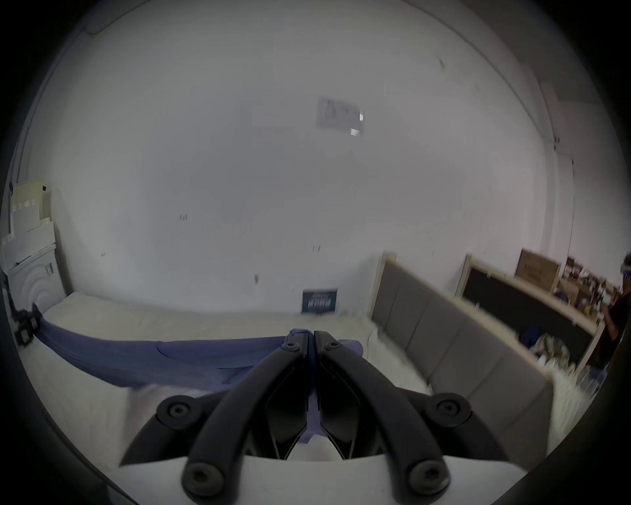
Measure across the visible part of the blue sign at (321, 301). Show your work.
True size ~ 17.0 cm
Opposite edges: (302, 302), (335, 301)
Size in pixels = sqrt((335 - 302)**2 + (302 - 301)**2) = 33 px
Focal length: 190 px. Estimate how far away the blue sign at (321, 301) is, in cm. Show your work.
Distance from the camera = focal length * true size / size in pixels = 190 * 17.0 / 33 = 97.9 cm
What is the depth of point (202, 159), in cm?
61.7
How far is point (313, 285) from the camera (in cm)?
88.6
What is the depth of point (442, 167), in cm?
84.0
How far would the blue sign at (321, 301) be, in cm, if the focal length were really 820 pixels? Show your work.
Distance from the camera = focal length * true size / size in pixels = 820 * 17.0 / 33 = 422.4 cm
